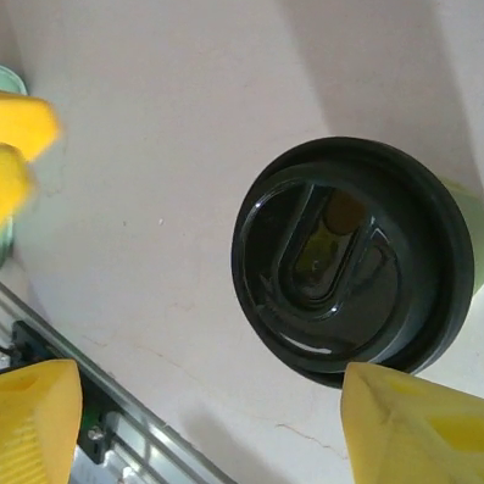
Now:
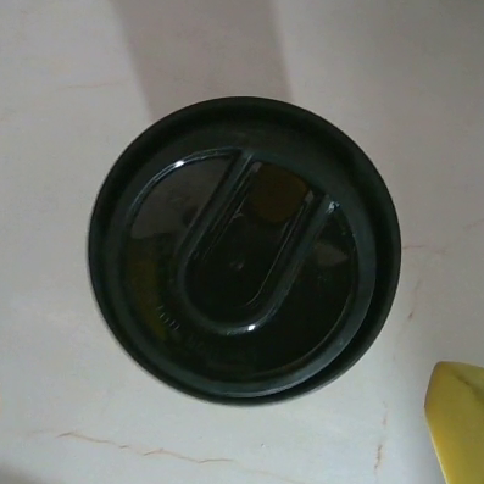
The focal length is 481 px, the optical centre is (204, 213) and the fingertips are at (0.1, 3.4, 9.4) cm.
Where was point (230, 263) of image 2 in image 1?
[311, 265]
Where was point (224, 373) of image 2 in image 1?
[307, 352]
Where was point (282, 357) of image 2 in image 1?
[345, 344]
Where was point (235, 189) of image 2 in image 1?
[313, 208]
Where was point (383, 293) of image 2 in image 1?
[446, 303]
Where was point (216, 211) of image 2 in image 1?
[299, 225]
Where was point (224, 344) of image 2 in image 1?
[305, 328]
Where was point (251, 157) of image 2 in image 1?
[320, 184]
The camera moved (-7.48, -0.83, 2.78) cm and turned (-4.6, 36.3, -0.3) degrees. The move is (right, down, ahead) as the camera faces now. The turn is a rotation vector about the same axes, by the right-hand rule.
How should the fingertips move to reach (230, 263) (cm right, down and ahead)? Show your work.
Same point in image 1: (311, 265)
Lens distortion: small
With the camera's turn undone = (311, 265) rotated by (4.6, -36.3, 0.3) degrees = (-8, 227)
Parallax in x = -8 - 230 = -238 px
Pixels from centre = -8 - 204 = -212 px
Depth = (focal length * move right - pixels from centre * move ahead) / parallax = (481 * (-7.48) - (-212) * 2.78) / (-238) = (-3597.88 - (-589.36)) / (-238) = -3008.52 / (-238) = 12.6 cm
Right of the camera = (x - centre x) * depth / focal length = (230 - 204) * 12.6 / 481 = 0.7 cm
Down from the camera = (y - centre y) * depth / focal length = (263 - 213) * 12.6 / 481 = 1.3 cm
From the fingertips = (right, down, depth) - fingertips = (0.7, 1.3, 12.6) - (0.1, 3.4, 9.4) = (0.6, -2.1, 3.2) cm
Between the fingers? no
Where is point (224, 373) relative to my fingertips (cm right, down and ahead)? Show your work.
Same point in image 1: (307, 352)
Lens distortion: small
With the camera's turn undone = (307, 352) rotated by (4.6, -36.3, 0.3) degrees = (-12, 318)
Parallax in x = -12 - 224 = -236 px
Pixels from centre = -12 - 204 = -216 px
Depth = (focal length * move right - pixels from centre * move ahead) / parallax = (481 * (-7.48) - (-216) * 2.78) / (-236) = (-3597.88 - (-600.48)) / (-236) = -2997.4 / (-236) = 12.7 cm
Right of the camera = (x - centre x) * depth / focal length = (224 - 204) * 12.7 / 481 = 0.5 cm
Down from the camera = (y - centre y) * depth / focal length = (373 - 213) * 12.7 / 481 = 4.2 cm
From the fingertips = (right, down, depth) - fingertips = (0.5, 4.2, 12.7) - (0.1, 3.4, 9.4) = (0.4, 0.8, 3.3) cm
Between the fingers? no
